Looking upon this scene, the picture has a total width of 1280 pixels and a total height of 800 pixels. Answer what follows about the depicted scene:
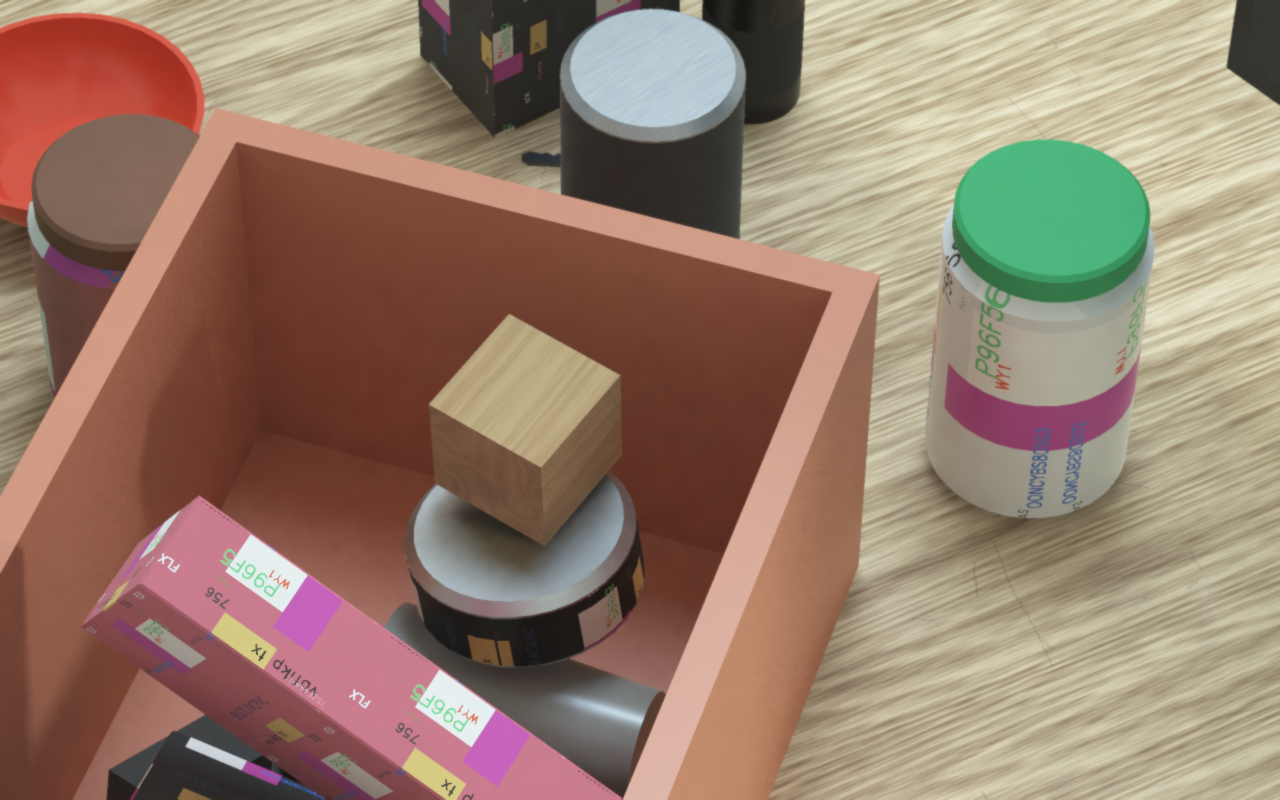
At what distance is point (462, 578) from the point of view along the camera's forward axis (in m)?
1.606

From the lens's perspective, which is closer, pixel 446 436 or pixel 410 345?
pixel 446 436

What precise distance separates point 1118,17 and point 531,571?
1.602 ft

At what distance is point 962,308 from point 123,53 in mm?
413

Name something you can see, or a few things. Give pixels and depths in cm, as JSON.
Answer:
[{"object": "can", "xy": [524, 580], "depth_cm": 160.2}]

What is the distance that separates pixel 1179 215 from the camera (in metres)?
1.881

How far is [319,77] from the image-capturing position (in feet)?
6.330

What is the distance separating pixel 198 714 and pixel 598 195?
0.268m

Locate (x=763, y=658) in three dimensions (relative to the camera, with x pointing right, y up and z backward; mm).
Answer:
(44, -92, -1592)

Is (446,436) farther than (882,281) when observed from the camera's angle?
No

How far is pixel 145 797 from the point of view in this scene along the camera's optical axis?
1.527 metres

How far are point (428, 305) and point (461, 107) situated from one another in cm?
23.3

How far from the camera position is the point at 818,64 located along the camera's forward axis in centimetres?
193.7

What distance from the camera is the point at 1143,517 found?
177.4 cm

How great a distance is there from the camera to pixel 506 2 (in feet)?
6.067

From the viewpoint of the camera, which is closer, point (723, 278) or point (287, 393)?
point (723, 278)

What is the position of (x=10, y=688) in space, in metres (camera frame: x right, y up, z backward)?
(-0.222, -0.102, -1.575)

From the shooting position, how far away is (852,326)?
5.286ft
